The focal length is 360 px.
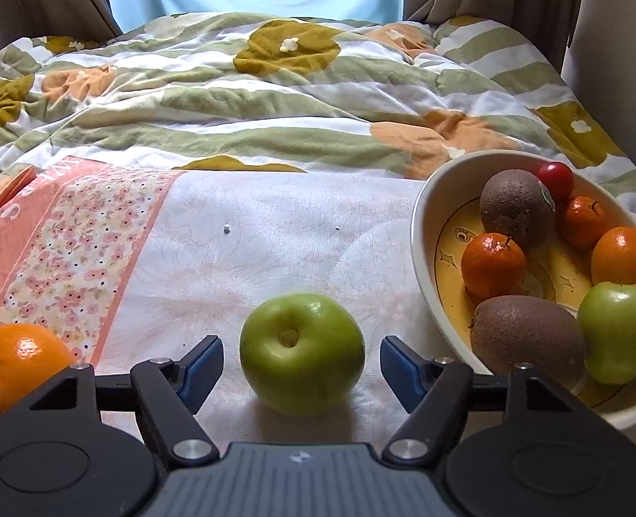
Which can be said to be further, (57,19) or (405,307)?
(57,19)

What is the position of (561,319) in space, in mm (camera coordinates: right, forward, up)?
(115, 143, -29)

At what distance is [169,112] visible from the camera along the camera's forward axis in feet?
2.12

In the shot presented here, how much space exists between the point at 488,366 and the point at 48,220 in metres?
0.32

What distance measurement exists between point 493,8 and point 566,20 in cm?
31.1

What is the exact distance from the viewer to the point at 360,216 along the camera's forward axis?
23.9cm

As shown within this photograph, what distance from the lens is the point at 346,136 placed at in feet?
1.85

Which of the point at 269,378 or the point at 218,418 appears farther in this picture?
the point at 218,418

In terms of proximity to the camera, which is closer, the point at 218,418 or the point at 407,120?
the point at 218,418

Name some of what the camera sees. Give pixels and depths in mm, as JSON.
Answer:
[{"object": "green apple", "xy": [302, 353], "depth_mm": 135}, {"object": "white oval bowl", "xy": [424, 253], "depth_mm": 178}]

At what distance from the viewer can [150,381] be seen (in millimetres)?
80

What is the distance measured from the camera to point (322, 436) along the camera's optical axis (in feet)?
0.51

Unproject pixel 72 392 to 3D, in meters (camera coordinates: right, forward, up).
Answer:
(-0.061, 0.073, -0.034)

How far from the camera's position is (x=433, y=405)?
7.4cm

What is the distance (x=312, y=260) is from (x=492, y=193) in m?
0.12

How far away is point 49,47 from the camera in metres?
0.86

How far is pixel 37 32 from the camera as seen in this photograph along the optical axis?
0.94m

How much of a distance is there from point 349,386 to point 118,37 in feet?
4.75
